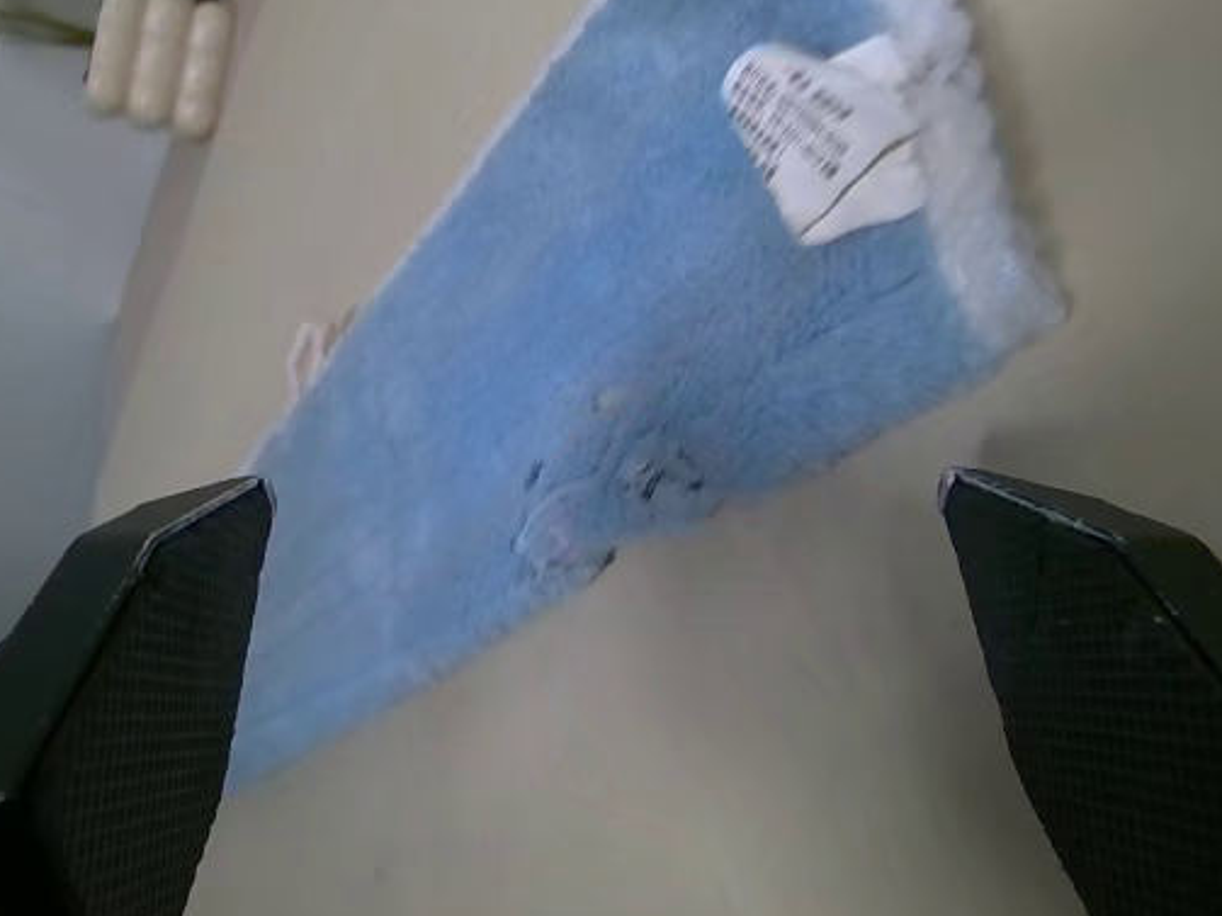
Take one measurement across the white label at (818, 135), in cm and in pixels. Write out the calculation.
Actual span: about 2.3 cm
Edge pixels: (751, 157), (908, 107)
Span in pixels = sqrt((908 - 751)^2 + (157 - 107)^2) = 165 px
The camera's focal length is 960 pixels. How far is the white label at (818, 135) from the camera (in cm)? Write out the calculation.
Distance from the camera = focal length * actual span / span in pixels = 960 * 2.3 / 165 = 13.4 cm
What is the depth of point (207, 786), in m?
0.08
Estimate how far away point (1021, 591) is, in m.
0.09
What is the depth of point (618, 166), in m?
0.18
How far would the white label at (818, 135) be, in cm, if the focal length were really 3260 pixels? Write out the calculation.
Distance from the camera = focal length * actual span / span in pixels = 3260 * 2.3 / 165 = 45.4 cm
